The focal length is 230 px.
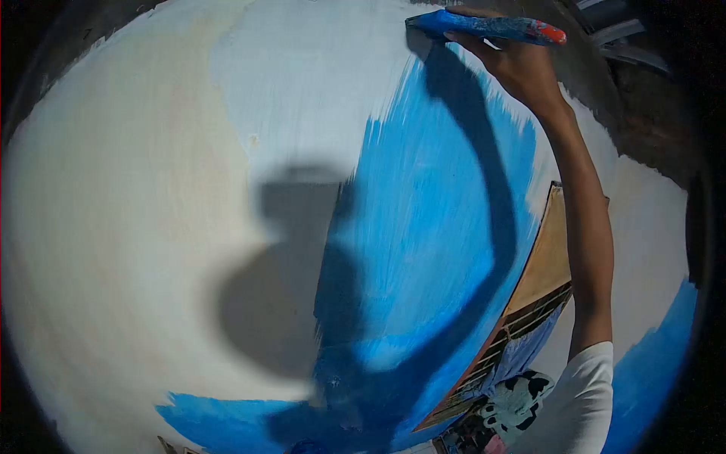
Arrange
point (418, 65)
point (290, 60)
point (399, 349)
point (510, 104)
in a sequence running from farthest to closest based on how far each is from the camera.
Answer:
point (399, 349), point (510, 104), point (418, 65), point (290, 60)

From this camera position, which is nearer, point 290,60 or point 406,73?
point 290,60

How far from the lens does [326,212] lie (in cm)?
29.6

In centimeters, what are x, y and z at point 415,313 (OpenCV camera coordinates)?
(12.9, 16.6, 42.5)

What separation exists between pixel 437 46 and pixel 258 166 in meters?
0.289

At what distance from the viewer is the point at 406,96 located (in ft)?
0.833

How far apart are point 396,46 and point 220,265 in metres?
0.374

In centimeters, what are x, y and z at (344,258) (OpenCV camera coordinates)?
(-0.8, 4.2, 33.2)

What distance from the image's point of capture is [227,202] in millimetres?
259

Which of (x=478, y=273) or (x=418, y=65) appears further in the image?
(x=478, y=273)

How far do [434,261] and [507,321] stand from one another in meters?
0.493

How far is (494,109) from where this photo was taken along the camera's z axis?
0.283m

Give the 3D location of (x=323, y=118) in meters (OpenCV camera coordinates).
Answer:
(-0.030, -0.128, 0.246)

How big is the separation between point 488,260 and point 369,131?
1.165ft

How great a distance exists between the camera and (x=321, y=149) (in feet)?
0.860

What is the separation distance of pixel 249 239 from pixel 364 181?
167 mm

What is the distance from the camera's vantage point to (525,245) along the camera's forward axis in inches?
17.22

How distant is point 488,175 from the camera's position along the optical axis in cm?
33.1

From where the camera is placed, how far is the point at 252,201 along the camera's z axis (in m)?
0.267

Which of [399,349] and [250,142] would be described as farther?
[399,349]

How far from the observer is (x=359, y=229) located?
0.318 metres

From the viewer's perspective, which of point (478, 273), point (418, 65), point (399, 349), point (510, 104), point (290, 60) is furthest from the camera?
point (399, 349)

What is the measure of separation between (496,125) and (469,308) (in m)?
0.405
